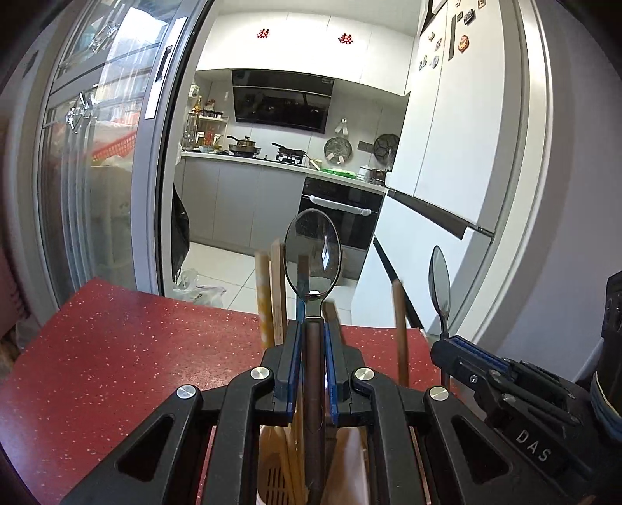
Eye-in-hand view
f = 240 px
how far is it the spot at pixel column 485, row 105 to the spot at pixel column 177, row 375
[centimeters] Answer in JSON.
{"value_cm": 80}
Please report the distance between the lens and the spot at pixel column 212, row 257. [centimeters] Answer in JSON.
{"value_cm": 178}
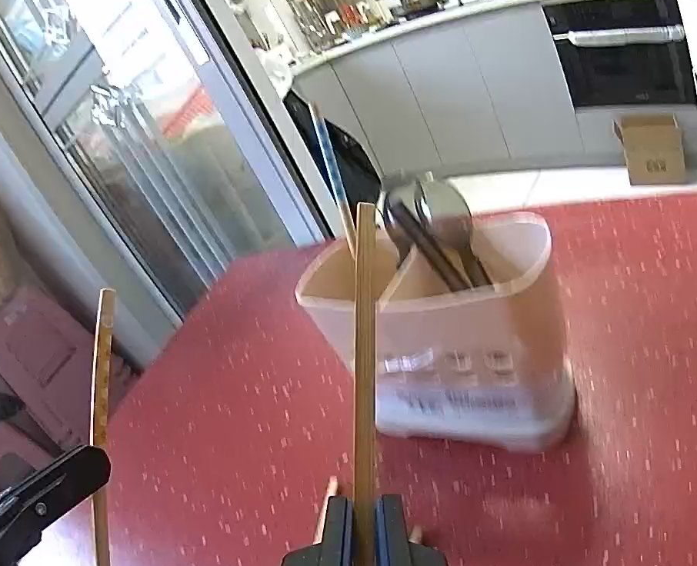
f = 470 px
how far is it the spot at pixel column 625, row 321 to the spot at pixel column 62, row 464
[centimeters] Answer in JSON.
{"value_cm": 39}
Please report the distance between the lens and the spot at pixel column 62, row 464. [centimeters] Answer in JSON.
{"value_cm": 16}
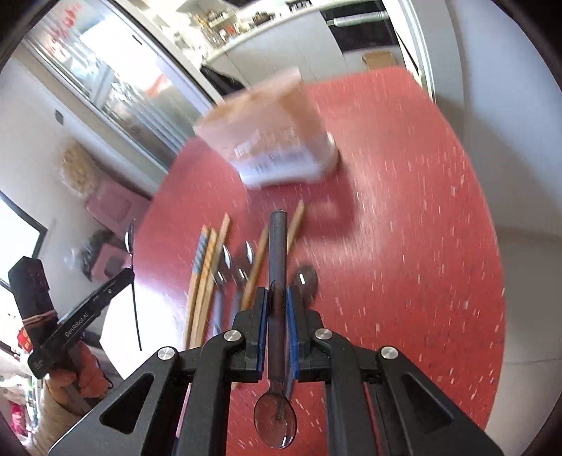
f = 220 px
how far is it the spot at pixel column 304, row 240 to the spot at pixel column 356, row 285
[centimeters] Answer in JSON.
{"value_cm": 9}
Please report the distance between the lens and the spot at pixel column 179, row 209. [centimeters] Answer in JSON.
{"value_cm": 47}
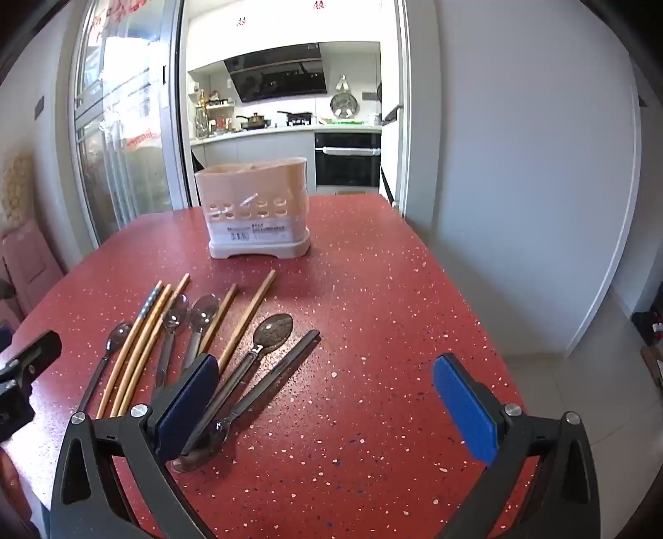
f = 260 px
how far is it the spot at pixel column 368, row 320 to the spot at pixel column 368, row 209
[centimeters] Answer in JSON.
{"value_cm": 38}
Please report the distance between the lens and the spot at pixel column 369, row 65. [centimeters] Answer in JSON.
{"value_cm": 169}
